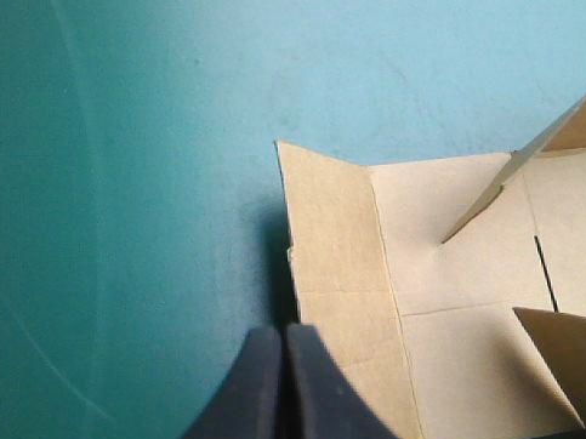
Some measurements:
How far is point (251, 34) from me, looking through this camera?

0.409 m.

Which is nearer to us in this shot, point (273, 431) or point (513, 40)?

Point (273, 431).

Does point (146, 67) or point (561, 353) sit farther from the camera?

Point (146, 67).

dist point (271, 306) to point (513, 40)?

0.262 m.

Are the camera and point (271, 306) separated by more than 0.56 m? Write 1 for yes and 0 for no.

0

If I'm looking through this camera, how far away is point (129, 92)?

0.384 m.

